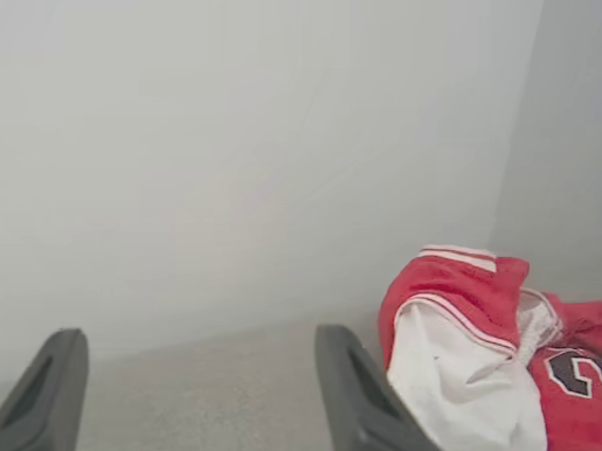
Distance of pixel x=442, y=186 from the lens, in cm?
78.5 cm.
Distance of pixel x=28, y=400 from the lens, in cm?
8.1 cm.
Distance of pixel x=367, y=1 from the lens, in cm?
62.7 cm.
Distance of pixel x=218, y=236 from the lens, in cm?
61.1 cm.
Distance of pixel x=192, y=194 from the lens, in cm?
57.8 cm.
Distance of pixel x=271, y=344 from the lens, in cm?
43.2 cm.
